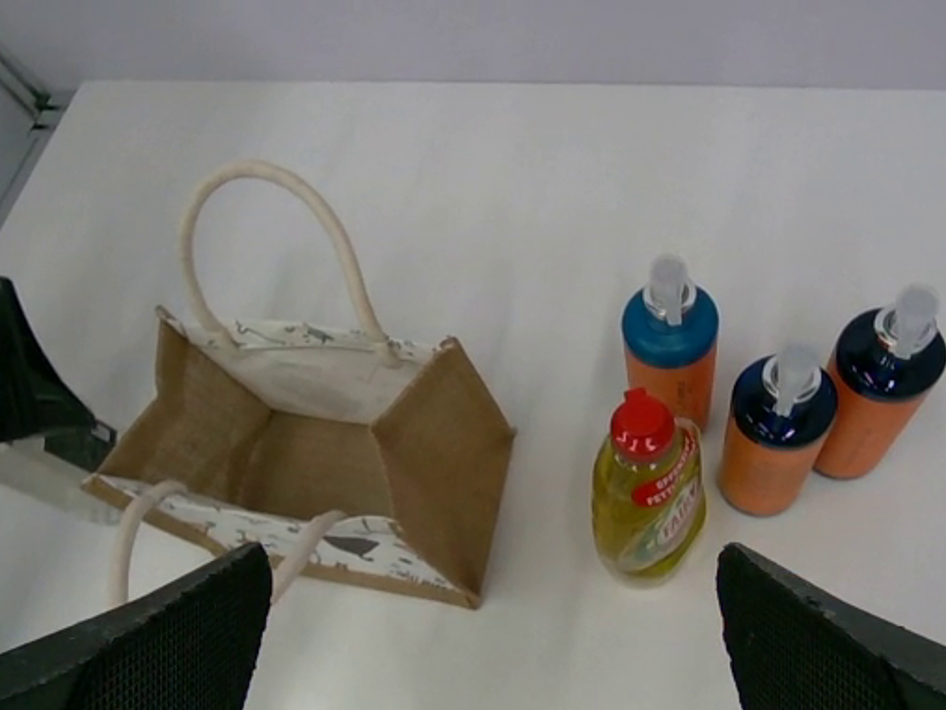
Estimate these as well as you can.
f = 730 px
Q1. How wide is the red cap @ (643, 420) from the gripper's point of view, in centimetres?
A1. 2.9 cm

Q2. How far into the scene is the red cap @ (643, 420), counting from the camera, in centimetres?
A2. 33.0 cm

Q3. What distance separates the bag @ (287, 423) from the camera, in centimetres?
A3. 59.8 cm

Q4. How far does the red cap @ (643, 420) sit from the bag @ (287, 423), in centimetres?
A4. 36.1 cm

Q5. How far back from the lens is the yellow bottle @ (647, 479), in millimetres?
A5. 356 mm

